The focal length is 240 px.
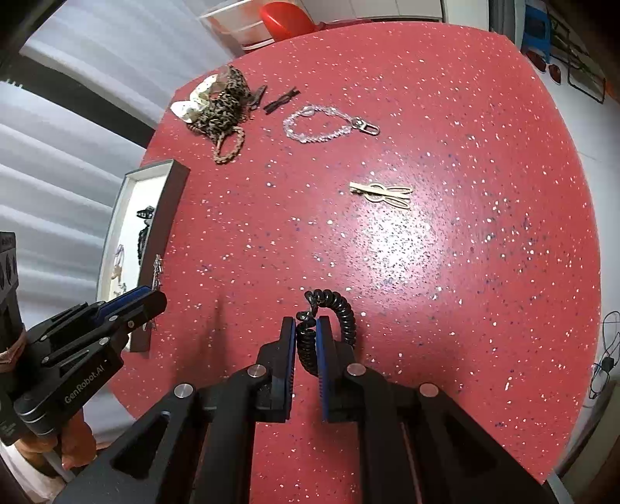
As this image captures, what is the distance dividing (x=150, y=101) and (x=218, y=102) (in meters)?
0.514

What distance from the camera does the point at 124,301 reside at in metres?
0.147

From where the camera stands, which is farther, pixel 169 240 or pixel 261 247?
pixel 169 240

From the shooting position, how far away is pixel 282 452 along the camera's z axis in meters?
0.187

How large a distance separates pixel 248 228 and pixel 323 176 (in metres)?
0.093

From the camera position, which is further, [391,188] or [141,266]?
[141,266]

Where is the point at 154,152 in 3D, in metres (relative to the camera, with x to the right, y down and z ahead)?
(-0.309, -0.234, 0.386)

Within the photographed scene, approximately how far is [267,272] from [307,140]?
0.477 ft

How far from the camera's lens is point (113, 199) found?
48.0cm

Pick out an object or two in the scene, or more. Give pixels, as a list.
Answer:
- black coil hair tie (329,310)

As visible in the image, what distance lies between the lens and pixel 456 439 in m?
0.043

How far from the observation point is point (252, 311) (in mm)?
225

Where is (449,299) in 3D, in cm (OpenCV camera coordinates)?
(11.4, 2.7, 15.8)

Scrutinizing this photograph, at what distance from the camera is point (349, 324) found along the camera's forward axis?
134 millimetres

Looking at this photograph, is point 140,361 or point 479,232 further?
point 140,361

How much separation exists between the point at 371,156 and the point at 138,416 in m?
0.533

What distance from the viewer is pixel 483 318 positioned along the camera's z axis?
14.4 centimetres

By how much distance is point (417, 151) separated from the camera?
185 millimetres
